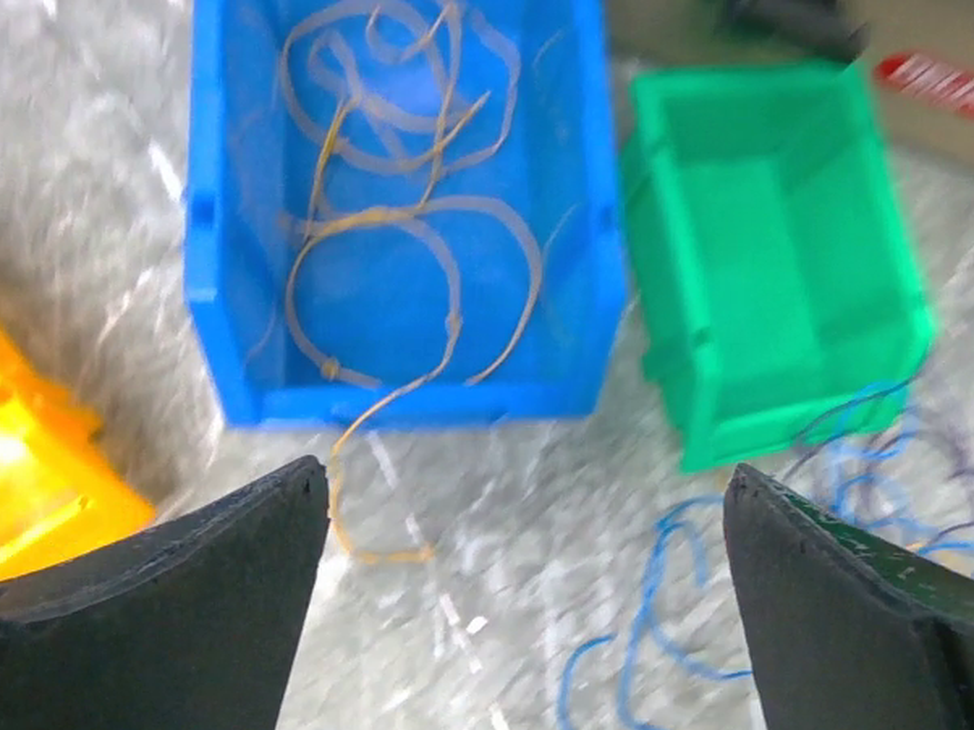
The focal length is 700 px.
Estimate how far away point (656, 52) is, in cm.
38.6
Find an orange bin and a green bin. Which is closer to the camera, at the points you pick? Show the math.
Orange bin: at (0, 497), depth: about 30.1 cm
Green bin: at (787, 311), depth: about 39.4 cm
Compare the depths: 30.1 < 39.4
Closer: orange bin
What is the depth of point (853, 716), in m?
0.085
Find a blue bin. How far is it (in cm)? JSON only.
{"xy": [372, 287], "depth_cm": 35.0}
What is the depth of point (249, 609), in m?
0.110
